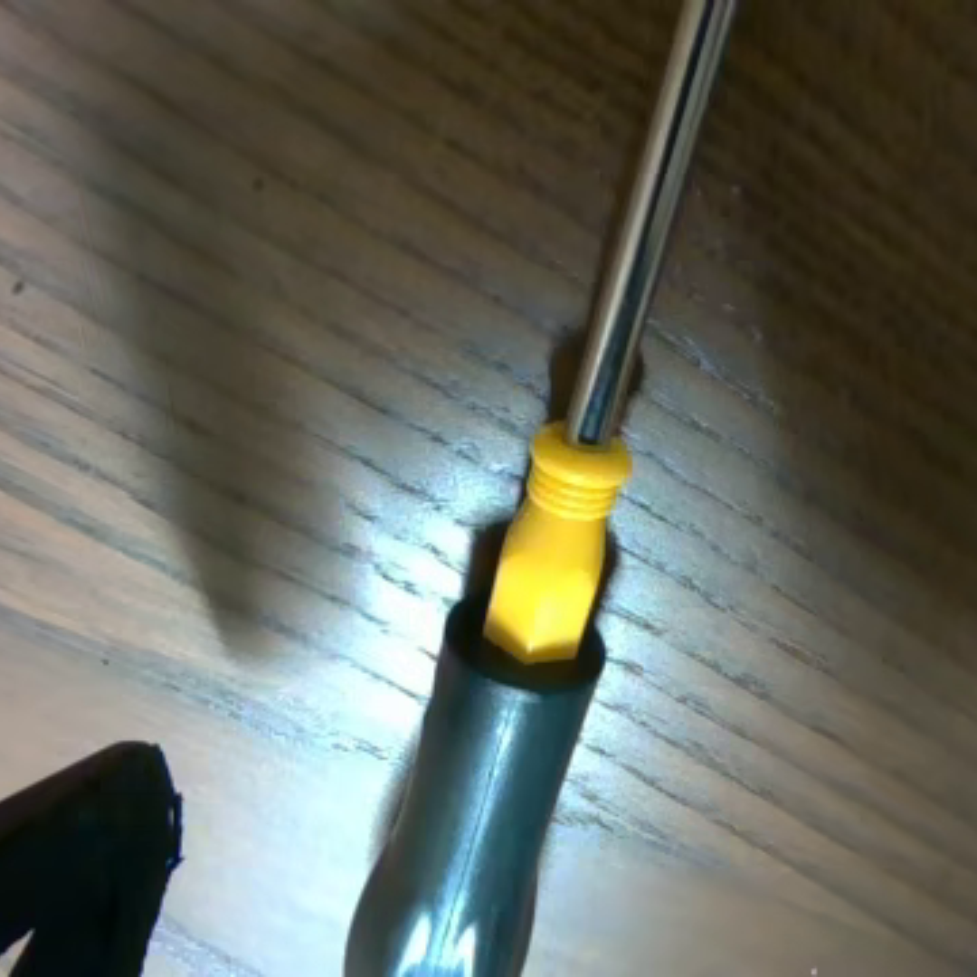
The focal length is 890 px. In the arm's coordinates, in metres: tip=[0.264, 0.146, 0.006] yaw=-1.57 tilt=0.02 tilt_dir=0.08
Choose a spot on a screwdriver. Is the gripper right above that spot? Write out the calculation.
Screwdriver: pixel (451, 886)
Going straight down, the gripper lands at: (599, 692)
Gap right in the picture ~ -0.018 m
Gap up in the picture ~ -0.016 m
Picture right, in the arm's axes = (cos(yaw), sin(yaw)) = (cos(-1.57), sin(-1.57)) = (0.001, -1.000)
Picture up, in the arm's axes = (-sin(yaw), cos(yaw)) = (1.000, 0.001)
Move = gap right * picture right + gap up * picture up = -0.018 * (0.001, -1.000) + (-0.016) * (1.000, 0.001) = (-0.016, 0.018) m
Target = tip + move = (0.264, 0.146) + (-0.016, 0.018) = (0.248, 0.164) m
Distance to move = sqrt((-0.016)**2 + 0.018**2) = 0.024 m
Lined up (within 0.02 m)? 0.024 >= 0.02, so no
